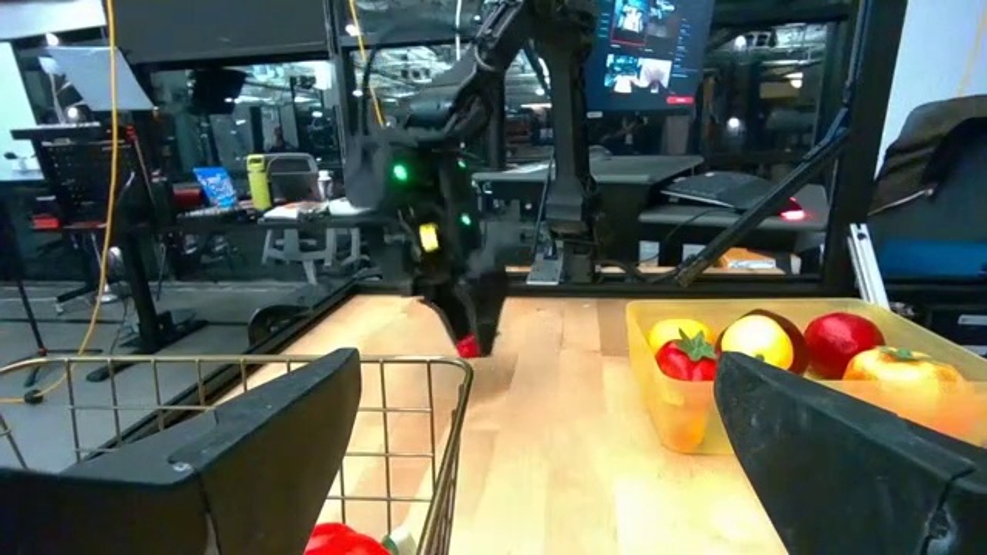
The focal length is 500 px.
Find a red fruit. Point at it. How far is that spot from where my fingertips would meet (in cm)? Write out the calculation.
Where the fingertips would meet: at (544, 370), depth ≈ 11.0 cm
Red fruit: at (841, 333), depth ≈ 39.9 cm
Forward = object depth − fingertip depth = 39.9 − 11.0 = 28.9 cm
Right of the fingertips ≈ 26.7 cm
Down from the fingertips ≈ 2.2 cm
Total distance = √(forward² + right² + down²) = √(28.9² + 26.7² + 2.2²) = 39.4 cm
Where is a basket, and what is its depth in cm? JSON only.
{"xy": [392, 492], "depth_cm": 36.5}
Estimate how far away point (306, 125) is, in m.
3.399
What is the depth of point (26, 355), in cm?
244.2
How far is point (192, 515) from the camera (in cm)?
5.5
